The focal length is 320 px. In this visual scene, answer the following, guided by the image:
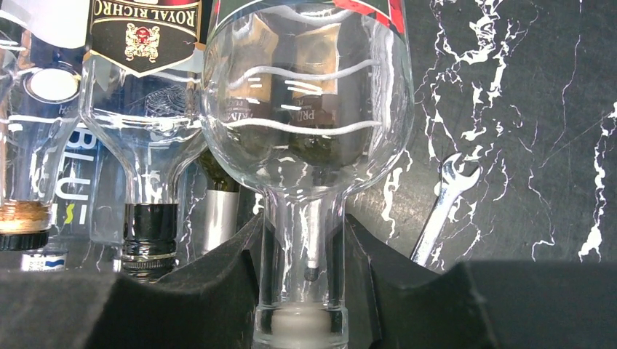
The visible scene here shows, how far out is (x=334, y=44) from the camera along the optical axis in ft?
0.342

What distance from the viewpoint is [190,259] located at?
32.8 cm

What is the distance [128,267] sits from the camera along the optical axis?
175 mm

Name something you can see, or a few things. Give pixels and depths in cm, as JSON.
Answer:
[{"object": "bottle", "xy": [305, 145], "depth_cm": 10.6}]

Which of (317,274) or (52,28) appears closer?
(317,274)

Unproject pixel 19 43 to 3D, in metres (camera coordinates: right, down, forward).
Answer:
(-0.209, -0.097, 0.225)

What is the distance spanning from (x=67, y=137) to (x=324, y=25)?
209 mm

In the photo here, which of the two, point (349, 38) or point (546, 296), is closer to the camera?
point (546, 296)

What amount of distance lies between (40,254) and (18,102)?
5.86 inches

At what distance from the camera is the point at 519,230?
0.285 m

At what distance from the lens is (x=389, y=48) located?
111 millimetres

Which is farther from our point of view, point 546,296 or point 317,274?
point 317,274

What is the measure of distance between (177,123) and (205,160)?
101mm

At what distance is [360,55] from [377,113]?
0.020 meters

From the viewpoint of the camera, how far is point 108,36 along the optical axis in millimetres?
159

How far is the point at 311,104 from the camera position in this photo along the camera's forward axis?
0.104 metres

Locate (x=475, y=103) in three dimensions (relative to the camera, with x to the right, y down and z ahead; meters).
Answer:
(0.160, -0.071, 0.301)

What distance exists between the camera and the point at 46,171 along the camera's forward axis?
0.202 metres
